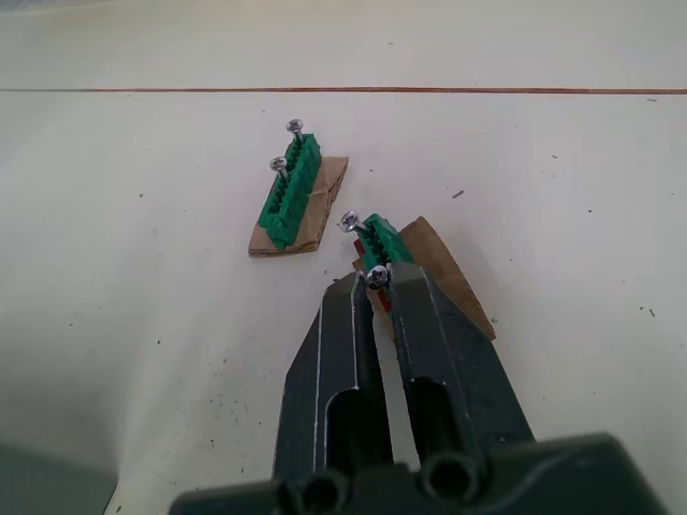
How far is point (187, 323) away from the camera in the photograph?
15.4cm

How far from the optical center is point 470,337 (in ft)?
0.231

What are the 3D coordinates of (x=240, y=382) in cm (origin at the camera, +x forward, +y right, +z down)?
(13.6, -3.4, 4.1)

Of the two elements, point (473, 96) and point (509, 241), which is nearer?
point (509, 241)

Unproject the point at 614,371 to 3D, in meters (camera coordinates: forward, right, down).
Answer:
(0.111, 0.072, 0.031)

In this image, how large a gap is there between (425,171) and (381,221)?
0.051 metres

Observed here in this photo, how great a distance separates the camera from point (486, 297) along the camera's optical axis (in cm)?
12.8

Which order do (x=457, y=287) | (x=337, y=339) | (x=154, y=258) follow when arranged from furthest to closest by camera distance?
1. (x=154, y=258)
2. (x=457, y=287)
3. (x=337, y=339)

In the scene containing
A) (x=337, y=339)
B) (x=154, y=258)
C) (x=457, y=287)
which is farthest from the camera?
(x=154, y=258)

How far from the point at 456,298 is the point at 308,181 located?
0.081 m

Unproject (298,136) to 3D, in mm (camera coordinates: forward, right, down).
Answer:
(180, -20, -51)

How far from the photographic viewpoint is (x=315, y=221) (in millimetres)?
163

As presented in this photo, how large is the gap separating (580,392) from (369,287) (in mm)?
62

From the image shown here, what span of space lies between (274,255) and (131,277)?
0.205ft

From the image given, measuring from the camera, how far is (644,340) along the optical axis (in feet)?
0.377

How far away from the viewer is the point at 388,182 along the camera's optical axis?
16.9 centimetres

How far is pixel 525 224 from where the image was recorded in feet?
0.470

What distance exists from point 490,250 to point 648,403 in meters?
0.059

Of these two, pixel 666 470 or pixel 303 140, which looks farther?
pixel 303 140

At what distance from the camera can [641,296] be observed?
12.2 centimetres

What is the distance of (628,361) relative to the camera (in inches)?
4.42

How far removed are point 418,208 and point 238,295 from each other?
0.074 meters
